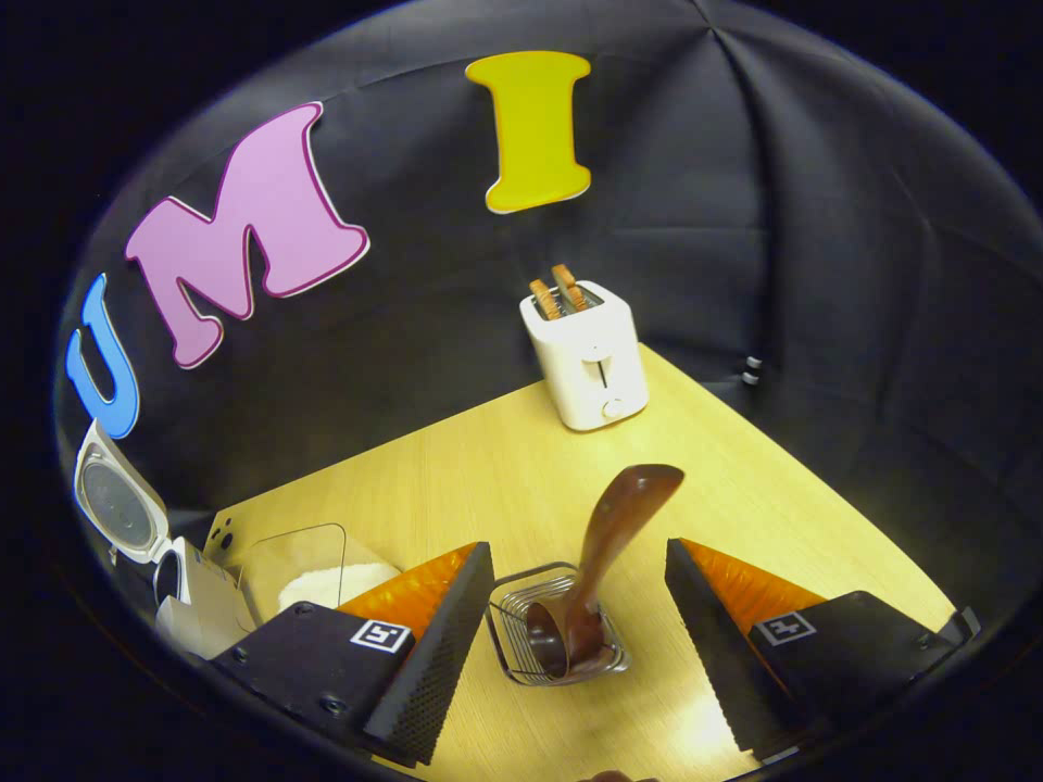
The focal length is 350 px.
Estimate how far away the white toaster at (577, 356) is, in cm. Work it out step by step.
Real size ≈ 12.2 cm
Endpoints: (542, 369), (636, 335)
Size in pixels = √((636 - 542)² + (369 - 335)²) = 100 px
Distance from the camera = focal length · real size / size in pixels = 350 · 12.2 / 100 = 42.7 cm
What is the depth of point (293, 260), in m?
0.290
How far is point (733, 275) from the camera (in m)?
0.521
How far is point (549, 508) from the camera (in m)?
0.382
